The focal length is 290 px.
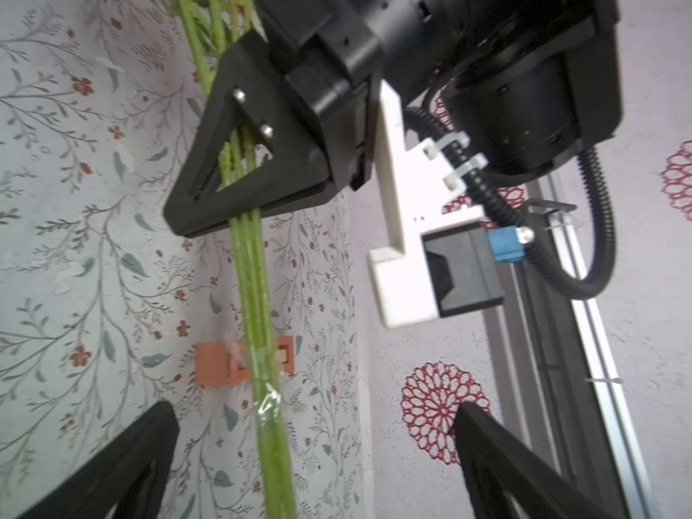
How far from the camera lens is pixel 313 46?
3.94 inches

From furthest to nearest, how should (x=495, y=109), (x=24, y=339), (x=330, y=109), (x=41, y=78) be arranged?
(x=41, y=78) → (x=24, y=339) → (x=495, y=109) → (x=330, y=109)

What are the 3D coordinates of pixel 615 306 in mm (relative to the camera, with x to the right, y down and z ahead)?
(428, 70, 512)

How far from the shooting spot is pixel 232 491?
0.340 metres

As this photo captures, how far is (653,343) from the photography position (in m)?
0.483

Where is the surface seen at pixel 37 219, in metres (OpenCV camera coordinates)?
(-0.262, -0.032, 0.219)

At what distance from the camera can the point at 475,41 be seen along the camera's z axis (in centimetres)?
14.0

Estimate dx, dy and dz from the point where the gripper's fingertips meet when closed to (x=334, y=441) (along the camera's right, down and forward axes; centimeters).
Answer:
(-1.5, 26.2, 44.2)

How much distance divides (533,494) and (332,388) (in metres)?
0.533

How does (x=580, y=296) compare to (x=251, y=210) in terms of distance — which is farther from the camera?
(x=580, y=296)

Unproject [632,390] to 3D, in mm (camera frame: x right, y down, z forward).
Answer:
(425, 183, 483)

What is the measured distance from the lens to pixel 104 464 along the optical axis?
62mm

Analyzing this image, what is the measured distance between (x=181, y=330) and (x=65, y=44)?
0.295 meters

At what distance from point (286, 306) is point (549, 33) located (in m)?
0.433

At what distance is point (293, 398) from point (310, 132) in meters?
0.436

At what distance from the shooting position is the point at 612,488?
0.403m

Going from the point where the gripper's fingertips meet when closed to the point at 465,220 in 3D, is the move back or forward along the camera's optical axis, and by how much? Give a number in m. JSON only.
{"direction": "forward", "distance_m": 0.021}

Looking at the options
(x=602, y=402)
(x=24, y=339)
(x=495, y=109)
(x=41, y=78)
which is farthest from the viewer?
(x=602, y=402)

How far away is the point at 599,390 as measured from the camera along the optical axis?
1.555 ft

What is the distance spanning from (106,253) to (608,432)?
2.234 feet

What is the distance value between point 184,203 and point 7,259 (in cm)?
20.1

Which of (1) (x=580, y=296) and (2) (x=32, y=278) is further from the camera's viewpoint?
(2) (x=32, y=278)

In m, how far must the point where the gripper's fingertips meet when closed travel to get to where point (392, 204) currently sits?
0.080

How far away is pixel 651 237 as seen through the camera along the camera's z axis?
509mm

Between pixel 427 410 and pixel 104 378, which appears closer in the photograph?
pixel 104 378

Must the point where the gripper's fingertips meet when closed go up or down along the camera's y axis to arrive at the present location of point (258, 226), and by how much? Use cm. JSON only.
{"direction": "up", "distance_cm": 6.4}

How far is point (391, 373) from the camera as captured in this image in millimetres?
668
